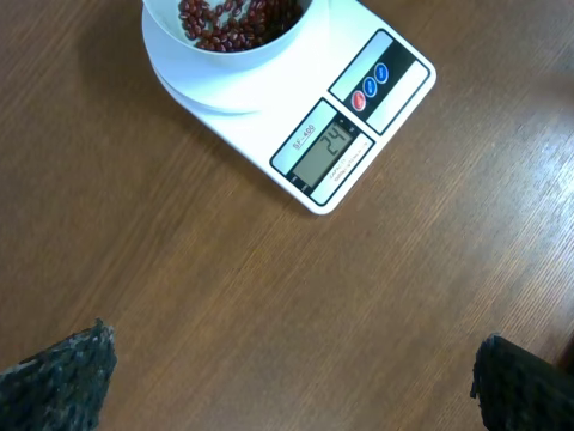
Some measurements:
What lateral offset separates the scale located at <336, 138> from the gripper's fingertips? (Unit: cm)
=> right by 2.8
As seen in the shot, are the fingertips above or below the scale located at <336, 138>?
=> below
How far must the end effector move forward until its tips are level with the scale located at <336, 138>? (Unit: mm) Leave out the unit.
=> 231
